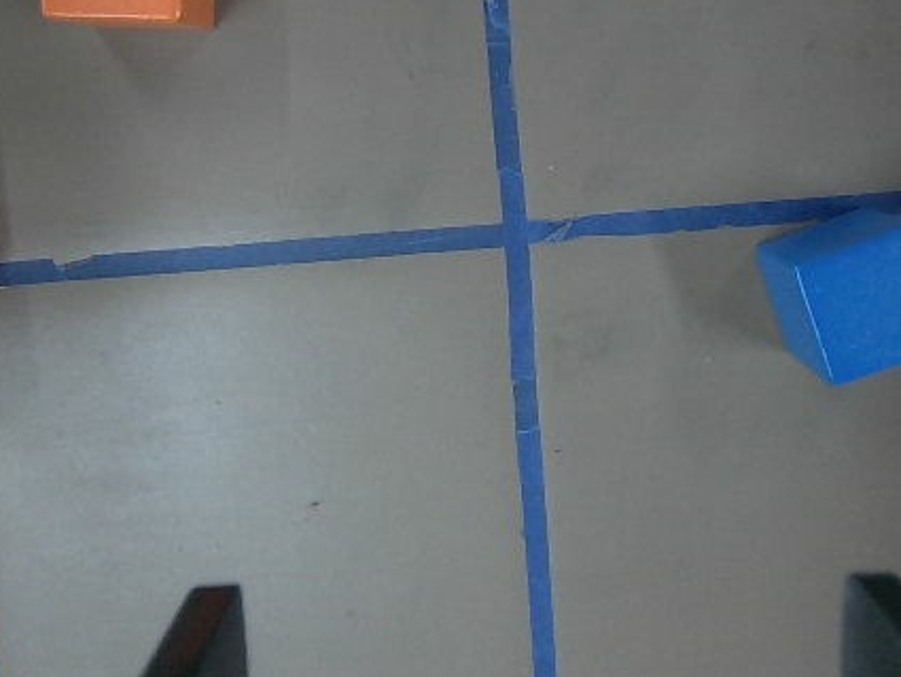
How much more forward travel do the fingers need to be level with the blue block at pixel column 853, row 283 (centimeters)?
20.0 cm
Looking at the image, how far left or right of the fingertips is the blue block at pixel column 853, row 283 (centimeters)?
12.9 cm to the right
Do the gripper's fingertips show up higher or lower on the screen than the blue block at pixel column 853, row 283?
lower
